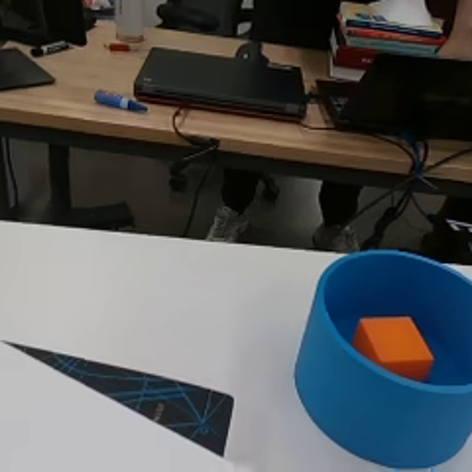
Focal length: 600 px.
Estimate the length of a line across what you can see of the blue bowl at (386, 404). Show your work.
Physical size: about 19.0 cm
Opposite edges: (352, 450), (443, 267)
Apparent size = sqrt((443 - 352)^2 + (450 - 267)^2) = 204 px
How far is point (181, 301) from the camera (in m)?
0.63
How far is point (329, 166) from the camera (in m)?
1.22
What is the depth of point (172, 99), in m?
1.25
